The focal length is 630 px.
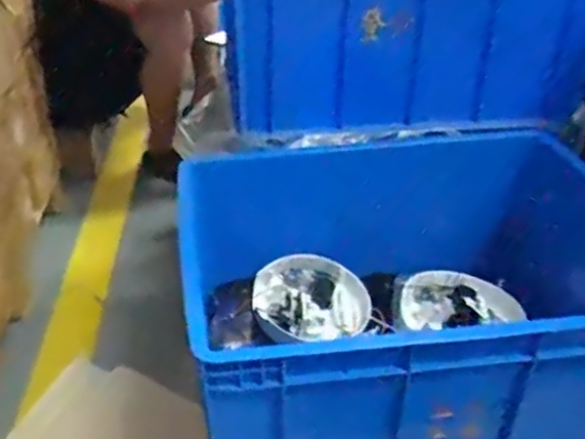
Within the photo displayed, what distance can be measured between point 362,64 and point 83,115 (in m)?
0.975

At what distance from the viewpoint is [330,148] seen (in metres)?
0.940

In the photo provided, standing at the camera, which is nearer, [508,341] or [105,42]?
[508,341]

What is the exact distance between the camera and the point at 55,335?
108.8 cm

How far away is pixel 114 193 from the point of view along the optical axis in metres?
1.793

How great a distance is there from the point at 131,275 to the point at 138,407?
0.399 m

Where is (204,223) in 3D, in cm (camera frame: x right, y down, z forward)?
(-14.4, 0.6, 101.6)

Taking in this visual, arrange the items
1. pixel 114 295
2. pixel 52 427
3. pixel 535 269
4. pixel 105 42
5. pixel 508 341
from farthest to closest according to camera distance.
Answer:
pixel 105 42
pixel 114 295
pixel 535 269
pixel 52 427
pixel 508 341

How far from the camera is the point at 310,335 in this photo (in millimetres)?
885

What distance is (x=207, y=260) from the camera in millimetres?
1041

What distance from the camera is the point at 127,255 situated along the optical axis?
4.489ft

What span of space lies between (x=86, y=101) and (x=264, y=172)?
853mm

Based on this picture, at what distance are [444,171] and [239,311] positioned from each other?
0.372 m

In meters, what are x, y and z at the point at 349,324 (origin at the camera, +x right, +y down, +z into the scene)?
(0.083, 0.156, 0.940)

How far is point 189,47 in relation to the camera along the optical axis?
4.895ft

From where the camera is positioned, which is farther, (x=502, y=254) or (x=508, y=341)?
(x=502, y=254)

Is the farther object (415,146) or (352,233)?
(352,233)

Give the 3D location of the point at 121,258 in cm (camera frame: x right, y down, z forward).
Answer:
(-37.4, 8.6, 134.6)

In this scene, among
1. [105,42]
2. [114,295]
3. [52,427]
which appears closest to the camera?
[52,427]

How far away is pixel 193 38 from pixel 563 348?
3.637 feet

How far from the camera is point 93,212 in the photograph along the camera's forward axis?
1782mm

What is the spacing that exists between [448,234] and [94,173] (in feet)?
3.520

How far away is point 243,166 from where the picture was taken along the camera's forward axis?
0.975 m
